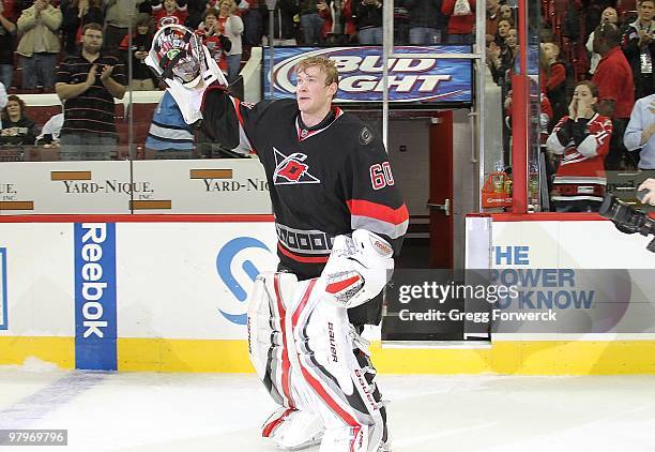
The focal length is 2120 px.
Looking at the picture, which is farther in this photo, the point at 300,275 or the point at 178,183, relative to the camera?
the point at 178,183

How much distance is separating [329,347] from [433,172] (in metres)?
9.24

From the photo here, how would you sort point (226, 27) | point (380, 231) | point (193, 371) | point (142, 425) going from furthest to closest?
point (226, 27), point (193, 371), point (142, 425), point (380, 231)

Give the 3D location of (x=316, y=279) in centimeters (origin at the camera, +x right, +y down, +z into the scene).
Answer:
(-4, 17, 688)

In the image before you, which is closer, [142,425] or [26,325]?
[142,425]

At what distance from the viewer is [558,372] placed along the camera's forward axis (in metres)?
10.1

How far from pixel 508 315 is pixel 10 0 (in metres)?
4.59

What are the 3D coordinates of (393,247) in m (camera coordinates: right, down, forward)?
(0.21, 0.07, 6.68)

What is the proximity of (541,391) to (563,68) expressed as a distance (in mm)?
2153

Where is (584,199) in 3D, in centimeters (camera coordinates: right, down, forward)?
(125, -13, 1030)

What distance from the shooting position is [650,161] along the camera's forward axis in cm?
1021

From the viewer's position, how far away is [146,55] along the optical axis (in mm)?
10773

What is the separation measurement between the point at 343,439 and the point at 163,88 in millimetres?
4179

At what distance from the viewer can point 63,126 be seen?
35.9ft

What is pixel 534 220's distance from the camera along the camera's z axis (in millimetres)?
10109

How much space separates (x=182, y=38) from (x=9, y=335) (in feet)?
11.1

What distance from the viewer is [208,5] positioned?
13352 millimetres

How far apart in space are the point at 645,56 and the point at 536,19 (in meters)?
1.09

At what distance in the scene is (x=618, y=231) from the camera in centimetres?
1009

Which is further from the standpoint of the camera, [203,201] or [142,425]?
[203,201]

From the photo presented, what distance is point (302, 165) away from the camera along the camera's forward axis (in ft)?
22.8

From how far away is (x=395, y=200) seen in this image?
6.68 metres

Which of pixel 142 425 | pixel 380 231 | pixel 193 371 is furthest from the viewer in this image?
pixel 193 371
